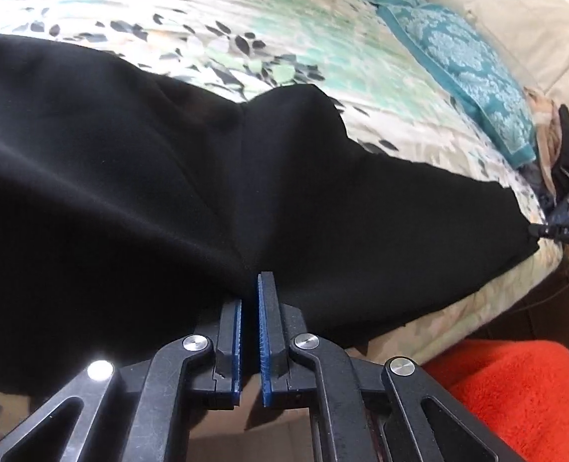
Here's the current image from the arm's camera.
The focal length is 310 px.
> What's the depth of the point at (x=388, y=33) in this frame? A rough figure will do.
70 centimeters.
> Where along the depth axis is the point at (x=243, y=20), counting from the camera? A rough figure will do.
39 centimeters.
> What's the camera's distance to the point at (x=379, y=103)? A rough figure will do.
41 centimeters.
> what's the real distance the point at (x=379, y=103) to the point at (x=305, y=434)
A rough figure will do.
66 centimeters.
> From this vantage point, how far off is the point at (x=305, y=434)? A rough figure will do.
58 centimeters.
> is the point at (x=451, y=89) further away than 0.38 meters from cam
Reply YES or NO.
YES.
